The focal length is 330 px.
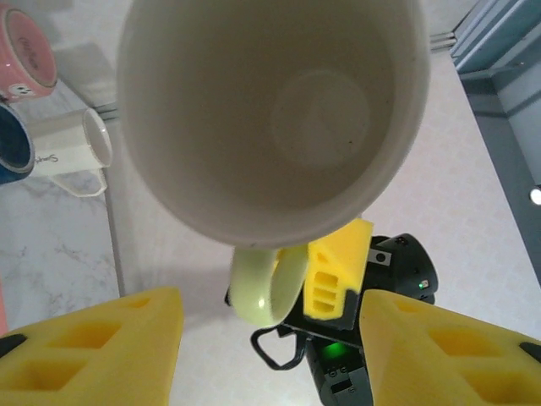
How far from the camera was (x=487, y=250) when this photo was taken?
78.9cm

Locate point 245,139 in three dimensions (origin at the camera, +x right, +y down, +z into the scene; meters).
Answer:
(-0.010, -0.025, 0.134)

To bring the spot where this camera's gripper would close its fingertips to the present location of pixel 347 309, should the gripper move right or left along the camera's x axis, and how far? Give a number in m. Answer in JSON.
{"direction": "right", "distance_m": 0.036}

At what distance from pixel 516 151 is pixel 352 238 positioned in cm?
319.5

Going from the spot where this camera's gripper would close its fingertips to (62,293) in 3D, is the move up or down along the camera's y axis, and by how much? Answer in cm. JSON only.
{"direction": "down", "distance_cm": 10.6}

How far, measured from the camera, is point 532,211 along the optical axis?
2563mm

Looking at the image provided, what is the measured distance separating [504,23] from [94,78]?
2797 mm

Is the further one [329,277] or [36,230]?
[36,230]

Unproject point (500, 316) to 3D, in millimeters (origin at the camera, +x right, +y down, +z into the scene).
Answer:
(537, 267, 759)

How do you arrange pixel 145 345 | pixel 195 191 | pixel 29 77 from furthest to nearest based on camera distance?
pixel 29 77 > pixel 195 191 > pixel 145 345

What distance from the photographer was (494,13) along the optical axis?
2.24 meters

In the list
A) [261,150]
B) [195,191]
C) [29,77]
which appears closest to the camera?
[195,191]

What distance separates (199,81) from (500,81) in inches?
137.92

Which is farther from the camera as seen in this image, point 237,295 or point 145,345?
point 237,295

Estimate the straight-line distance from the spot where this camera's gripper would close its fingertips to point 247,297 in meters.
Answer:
0.01

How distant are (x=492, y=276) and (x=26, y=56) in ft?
3.10

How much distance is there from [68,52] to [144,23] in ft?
2.22

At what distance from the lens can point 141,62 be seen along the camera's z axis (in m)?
0.10

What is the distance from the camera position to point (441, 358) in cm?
5.9

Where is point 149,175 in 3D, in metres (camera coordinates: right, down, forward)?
(-0.034, -0.007, 0.093)

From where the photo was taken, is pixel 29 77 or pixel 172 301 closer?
pixel 172 301

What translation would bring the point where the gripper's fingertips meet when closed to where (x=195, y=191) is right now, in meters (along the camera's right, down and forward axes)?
(-0.024, -0.033, 0.008)

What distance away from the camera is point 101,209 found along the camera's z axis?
68.1cm

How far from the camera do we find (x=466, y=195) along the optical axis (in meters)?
0.82

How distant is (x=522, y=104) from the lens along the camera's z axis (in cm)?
262.8

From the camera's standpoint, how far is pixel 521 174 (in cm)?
260.9

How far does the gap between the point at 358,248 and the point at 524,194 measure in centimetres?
313.0
